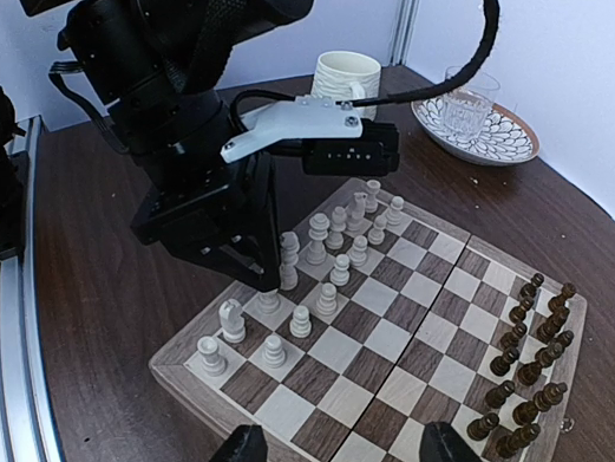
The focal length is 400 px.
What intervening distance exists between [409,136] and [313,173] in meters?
0.387

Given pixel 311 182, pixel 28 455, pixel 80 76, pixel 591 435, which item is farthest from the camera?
pixel 80 76

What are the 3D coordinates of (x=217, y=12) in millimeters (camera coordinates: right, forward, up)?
(-33, 126, 77)

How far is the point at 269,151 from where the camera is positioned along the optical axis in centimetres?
22.3

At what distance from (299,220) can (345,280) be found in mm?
111

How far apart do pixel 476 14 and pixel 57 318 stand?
77.2cm

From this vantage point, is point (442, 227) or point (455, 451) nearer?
point (455, 451)

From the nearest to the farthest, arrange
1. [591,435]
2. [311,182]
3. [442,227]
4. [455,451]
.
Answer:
1. [455,451]
2. [591,435]
3. [442,227]
4. [311,182]

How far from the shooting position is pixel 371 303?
0.317 m

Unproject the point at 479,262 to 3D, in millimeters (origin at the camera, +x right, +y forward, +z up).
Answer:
(163, 356, -31)

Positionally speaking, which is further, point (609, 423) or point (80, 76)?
point (80, 76)

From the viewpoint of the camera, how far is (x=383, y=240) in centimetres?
36.7

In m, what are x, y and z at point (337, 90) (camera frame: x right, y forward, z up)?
(0.038, 0.515, 0.188)

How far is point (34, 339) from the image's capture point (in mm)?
286

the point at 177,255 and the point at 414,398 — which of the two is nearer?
the point at 177,255

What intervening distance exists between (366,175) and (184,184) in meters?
0.097

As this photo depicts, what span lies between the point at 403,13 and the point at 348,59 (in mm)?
314

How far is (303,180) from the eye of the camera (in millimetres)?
465

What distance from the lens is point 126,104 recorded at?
17.4 cm

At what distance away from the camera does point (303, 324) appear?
287mm

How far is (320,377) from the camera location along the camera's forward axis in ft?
0.880

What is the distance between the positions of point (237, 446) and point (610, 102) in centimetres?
63.5

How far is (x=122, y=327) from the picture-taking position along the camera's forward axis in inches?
12.11
